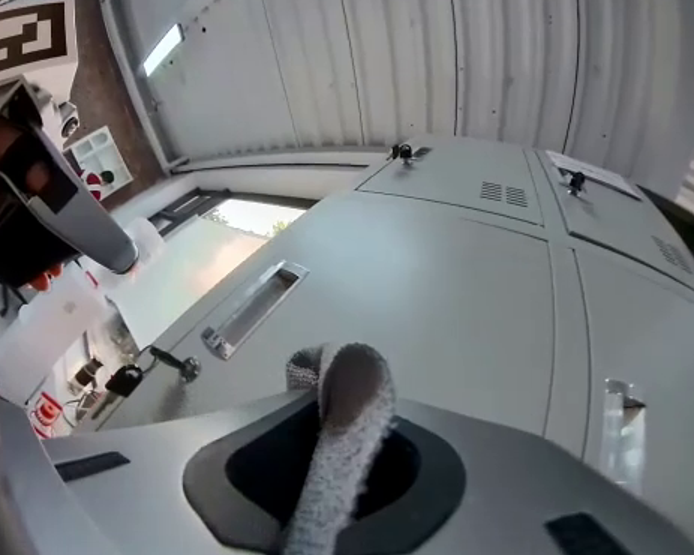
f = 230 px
The distance between the camera and the door at <459, 291> comes out to 0.17 m.
Weighing point <465, 251> against point <469, 150> for camera distance, the nearer is point <465, 251>.
The distance from the camera to point <234, 233> is 1.93 m.
Looking through the camera, point <517, 125> is about 1.14 m away.
Out of point <366, 108> and point <305, 326>, closest to the camera is point <305, 326>.
Measured from the camera, point <281, 198> is 2.35 m away.
In the real scene, point <366, 108> and the door at <459, 291> are separated by 1.95 m, point to point.
